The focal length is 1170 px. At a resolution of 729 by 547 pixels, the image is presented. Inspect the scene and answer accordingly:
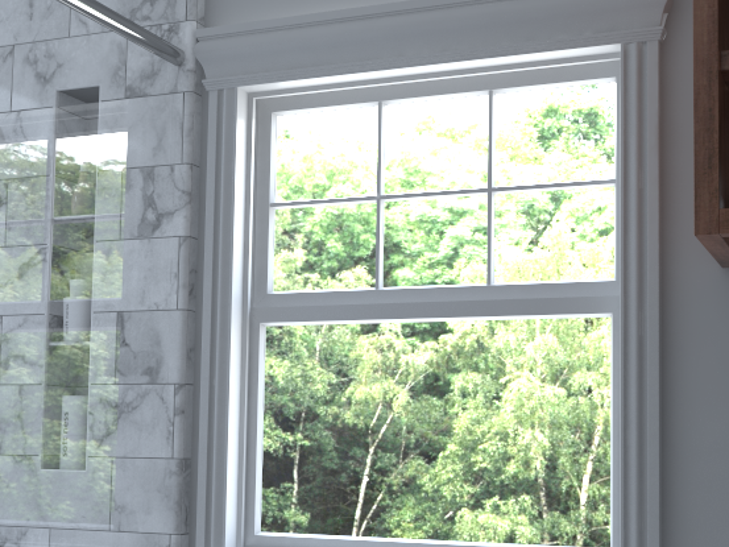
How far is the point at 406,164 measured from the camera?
16.0 m

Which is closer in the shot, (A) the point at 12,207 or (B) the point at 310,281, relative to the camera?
(A) the point at 12,207

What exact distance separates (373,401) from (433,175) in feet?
10.5

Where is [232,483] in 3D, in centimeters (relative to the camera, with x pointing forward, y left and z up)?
(250, 28, -45)

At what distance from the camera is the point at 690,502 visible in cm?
211

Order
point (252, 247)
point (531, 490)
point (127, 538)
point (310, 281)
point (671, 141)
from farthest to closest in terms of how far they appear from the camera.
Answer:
point (310, 281) > point (531, 490) > point (127, 538) > point (252, 247) > point (671, 141)

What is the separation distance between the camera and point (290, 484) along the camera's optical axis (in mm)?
14684

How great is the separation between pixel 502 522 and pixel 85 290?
9.54 m

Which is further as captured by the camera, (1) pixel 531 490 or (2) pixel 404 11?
(1) pixel 531 490

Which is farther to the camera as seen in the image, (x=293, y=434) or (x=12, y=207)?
(x=293, y=434)

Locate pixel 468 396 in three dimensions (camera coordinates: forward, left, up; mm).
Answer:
(14750, -1324, -1559)

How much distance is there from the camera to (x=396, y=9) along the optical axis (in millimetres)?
2448

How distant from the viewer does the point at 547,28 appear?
91.4 inches

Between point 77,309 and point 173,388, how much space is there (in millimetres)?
3141

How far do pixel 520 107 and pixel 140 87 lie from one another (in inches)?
401

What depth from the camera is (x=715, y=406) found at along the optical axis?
212cm

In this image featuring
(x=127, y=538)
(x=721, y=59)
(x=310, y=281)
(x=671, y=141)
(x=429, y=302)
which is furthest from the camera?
(x=310, y=281)

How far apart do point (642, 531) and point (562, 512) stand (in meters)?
12.3

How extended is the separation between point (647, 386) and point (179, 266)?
1052mm

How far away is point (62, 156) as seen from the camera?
5.97 m

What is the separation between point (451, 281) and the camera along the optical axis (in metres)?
15.3

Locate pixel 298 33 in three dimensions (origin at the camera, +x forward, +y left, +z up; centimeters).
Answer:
(253, 14, 51)

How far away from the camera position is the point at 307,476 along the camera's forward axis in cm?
1470
